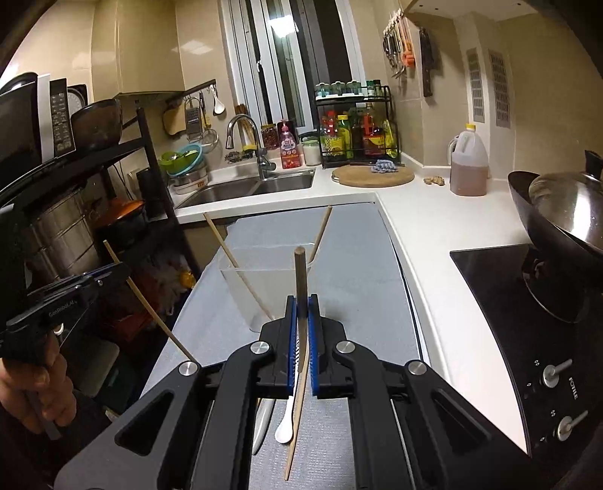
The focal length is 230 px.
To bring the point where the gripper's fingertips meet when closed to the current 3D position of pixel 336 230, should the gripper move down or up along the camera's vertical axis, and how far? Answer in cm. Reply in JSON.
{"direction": "up", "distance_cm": 8.3}

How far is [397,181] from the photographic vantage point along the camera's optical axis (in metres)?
0.778

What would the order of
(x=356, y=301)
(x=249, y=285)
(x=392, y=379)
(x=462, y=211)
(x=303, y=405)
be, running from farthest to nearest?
(x=462, y=211), (x=356, y=301), (x=249, y=285), (x=303, y=405), (x=392, y=379)

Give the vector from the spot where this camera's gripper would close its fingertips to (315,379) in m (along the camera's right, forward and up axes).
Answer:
(0.004, -0.061, -0.008)

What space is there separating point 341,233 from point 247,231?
0.312 metres

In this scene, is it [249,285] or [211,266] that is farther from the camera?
[211,266]

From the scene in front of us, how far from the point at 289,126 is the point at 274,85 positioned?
12.59 inches

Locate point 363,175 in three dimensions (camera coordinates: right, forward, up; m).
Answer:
(0.250, 0.871, 0.286)

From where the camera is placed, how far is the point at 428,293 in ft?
1.092

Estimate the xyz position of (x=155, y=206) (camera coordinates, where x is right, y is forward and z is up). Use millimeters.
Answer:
(-688, 927, 192)

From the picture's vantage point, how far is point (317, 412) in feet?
0.840

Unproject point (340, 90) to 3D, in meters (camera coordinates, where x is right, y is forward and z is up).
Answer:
(0.195, 0.932, 0.767)

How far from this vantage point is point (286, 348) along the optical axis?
0.271 ft

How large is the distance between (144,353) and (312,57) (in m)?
1.684

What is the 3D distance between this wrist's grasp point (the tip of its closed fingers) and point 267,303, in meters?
0.244

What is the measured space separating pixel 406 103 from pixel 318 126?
1.652 feet

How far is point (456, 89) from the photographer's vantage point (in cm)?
56.6

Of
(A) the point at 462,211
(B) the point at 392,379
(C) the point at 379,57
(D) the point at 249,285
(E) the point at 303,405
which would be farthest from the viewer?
(C) the point at 379,57

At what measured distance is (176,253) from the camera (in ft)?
3.141

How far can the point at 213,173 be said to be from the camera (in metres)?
1.362

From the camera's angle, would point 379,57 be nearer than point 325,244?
No

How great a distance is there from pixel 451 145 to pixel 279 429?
91.7 cm

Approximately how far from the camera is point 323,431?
0.754 feet

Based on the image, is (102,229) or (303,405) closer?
(303,405)

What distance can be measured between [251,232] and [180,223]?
1.326 ft

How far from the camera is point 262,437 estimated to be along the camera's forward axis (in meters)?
0.229

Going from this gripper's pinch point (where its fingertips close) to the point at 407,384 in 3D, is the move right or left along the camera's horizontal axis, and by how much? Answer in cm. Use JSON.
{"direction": "right", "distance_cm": 3.4}
